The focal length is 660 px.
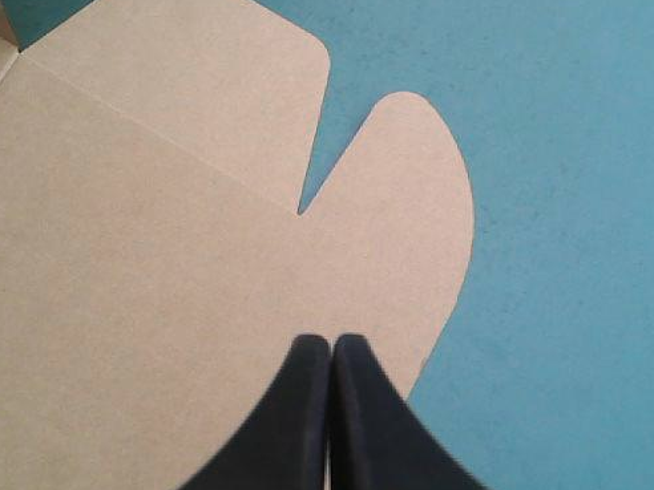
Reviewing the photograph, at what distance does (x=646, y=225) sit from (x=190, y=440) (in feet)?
0.922

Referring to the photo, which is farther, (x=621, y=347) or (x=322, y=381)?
(x=621, y=347)

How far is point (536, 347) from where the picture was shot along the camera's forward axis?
0.368m

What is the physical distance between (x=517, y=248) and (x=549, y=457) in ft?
0.369

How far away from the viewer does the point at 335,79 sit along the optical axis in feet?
1.242

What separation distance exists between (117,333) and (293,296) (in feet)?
0.307

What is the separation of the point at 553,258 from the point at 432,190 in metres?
0.078

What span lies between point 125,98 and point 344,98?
124mm

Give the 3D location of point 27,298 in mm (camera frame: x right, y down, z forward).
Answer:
(-157, 28, 347)

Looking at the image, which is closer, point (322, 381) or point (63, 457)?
point (322, 381)

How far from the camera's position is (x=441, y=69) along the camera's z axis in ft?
1.264

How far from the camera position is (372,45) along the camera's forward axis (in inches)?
15.09

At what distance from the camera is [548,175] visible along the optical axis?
383 millimetres

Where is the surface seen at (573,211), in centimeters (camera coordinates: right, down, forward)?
(14.2, -1.9, 38.1)

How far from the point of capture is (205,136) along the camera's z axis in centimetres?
36.7

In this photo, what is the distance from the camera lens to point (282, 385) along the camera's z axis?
9.8 cm

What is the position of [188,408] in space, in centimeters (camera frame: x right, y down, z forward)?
(-7.2, 8.4, 34.6)

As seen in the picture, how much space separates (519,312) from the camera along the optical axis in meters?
0.370

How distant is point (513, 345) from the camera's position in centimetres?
36.7

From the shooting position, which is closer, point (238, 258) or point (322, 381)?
point (322, 381)

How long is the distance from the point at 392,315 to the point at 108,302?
0.152 metres
